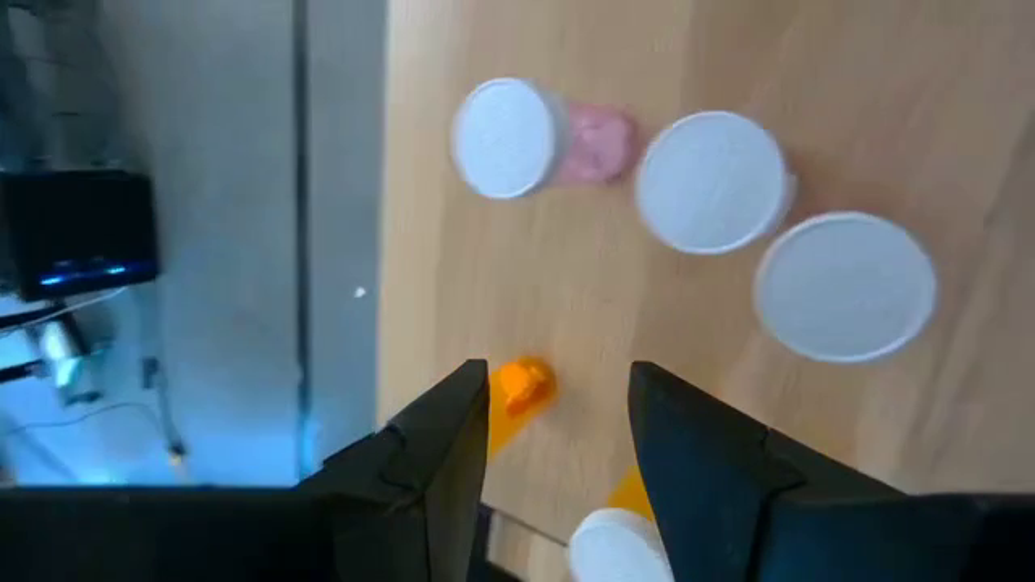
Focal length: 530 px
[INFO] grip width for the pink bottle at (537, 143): 20 millimetres
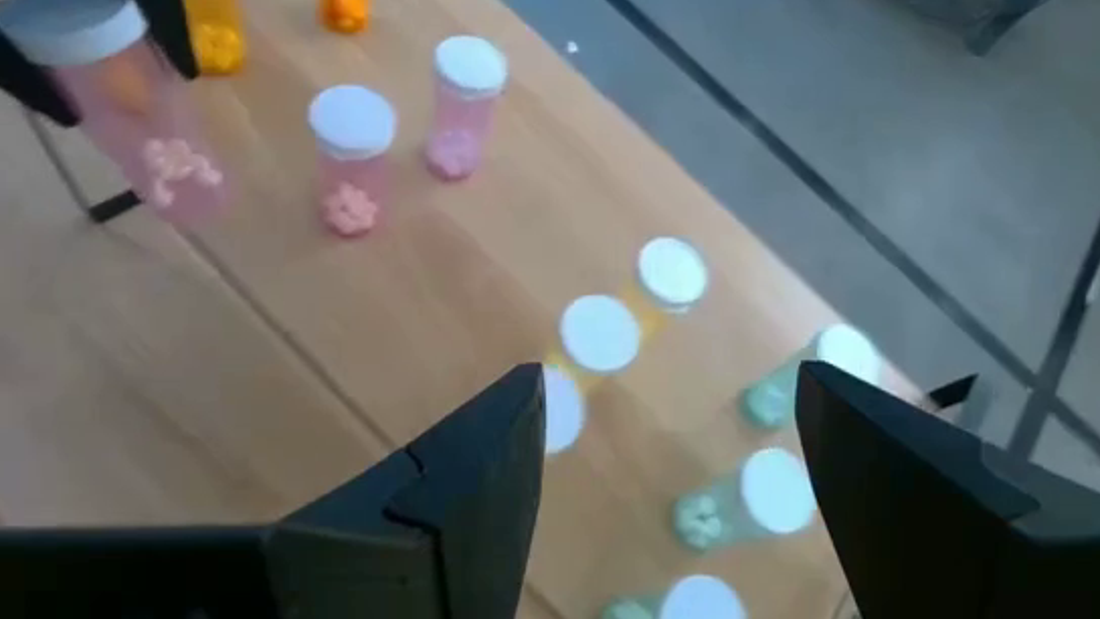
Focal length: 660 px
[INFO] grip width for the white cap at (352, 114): 26 millimetres
